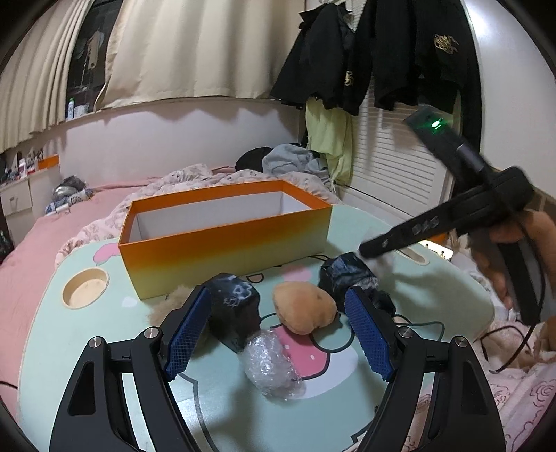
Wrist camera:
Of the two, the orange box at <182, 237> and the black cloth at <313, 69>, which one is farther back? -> the black cloth
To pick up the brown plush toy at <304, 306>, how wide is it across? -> around 1.7 inches
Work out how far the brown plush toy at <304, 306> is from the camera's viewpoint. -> around 6.1 inches
